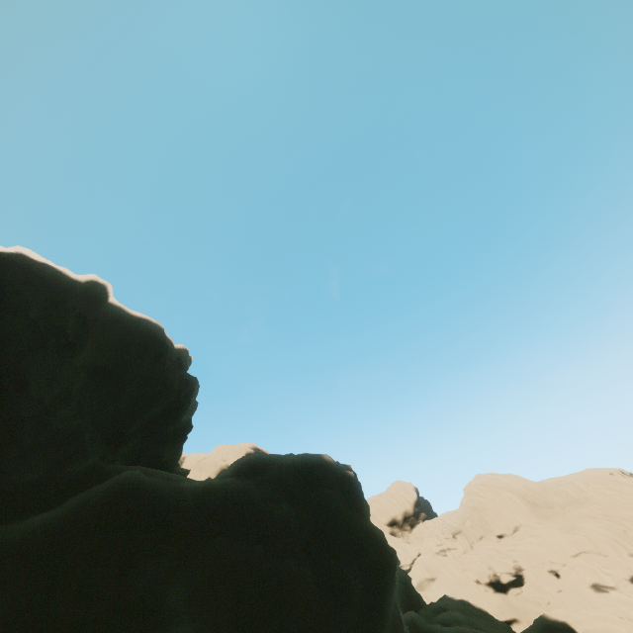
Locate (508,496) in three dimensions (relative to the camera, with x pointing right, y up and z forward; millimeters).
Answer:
(37437, -34935, 61594)

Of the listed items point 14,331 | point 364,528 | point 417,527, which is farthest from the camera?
point 417,527

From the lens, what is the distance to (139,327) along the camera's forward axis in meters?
33.4

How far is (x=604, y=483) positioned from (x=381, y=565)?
195 ft

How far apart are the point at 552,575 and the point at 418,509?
3417cm

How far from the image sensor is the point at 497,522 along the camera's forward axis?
58.9 m

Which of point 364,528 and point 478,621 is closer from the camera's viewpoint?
point 364,528

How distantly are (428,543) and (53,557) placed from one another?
65.9 meters

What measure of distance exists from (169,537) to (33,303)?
20315 millimetres

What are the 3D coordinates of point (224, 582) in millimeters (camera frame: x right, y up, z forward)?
(-4207, -12081, 14398)

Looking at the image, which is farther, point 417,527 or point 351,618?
point 417,527

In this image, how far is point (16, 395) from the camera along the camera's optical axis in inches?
812

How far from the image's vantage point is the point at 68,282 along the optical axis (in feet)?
92.6

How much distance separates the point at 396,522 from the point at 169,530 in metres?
72.8

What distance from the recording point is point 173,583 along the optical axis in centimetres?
1558

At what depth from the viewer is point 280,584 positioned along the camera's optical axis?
563 inches

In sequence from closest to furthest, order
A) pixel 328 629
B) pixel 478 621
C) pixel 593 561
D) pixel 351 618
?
pixel 328 629, pixel 351 618, pixel 478 621, pixel 593 561

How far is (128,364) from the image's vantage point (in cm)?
3059

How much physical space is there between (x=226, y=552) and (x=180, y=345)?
30.8 m

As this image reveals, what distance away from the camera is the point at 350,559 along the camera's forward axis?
16641mm

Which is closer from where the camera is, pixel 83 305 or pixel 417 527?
pixel 83 305

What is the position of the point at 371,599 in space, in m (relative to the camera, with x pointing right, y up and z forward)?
(2.68, -13.81, 15.43)

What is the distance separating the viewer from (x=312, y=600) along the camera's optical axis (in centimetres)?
1424
